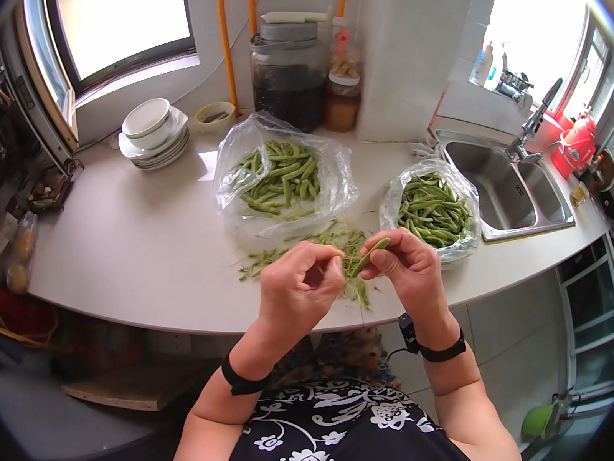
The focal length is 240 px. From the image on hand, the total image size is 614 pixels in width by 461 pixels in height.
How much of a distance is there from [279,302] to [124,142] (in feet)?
1.836

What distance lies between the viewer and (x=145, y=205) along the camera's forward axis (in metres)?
0.492

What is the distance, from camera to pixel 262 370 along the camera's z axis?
0.232 meters

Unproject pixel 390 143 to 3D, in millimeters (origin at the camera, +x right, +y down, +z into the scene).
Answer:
(218, -223, 558)

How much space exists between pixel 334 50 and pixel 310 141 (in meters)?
0.254

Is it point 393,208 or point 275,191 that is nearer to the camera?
point 393,208

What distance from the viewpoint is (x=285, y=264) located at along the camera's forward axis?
221 millimetres

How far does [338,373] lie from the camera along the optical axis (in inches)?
18.28

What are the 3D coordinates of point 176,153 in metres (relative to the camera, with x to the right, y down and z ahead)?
(-0.312, -0.181, 0.482)

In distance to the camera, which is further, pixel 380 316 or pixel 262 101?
pixel 262 101

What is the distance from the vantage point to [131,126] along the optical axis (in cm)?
40.6

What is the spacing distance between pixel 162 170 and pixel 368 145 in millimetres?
534

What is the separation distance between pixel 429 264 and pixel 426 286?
2.4 cm

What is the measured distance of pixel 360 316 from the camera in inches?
14.12

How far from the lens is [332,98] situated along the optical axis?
0.491 m

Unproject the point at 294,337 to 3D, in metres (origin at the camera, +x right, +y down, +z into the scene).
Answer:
(-0.012, 0.109, 0.224)

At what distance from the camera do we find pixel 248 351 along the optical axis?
0.751ft

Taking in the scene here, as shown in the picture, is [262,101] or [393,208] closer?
[393,208]

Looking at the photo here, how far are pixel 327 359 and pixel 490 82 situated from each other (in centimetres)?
106.7

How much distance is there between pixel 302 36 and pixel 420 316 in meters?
0.506

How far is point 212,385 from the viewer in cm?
23.6
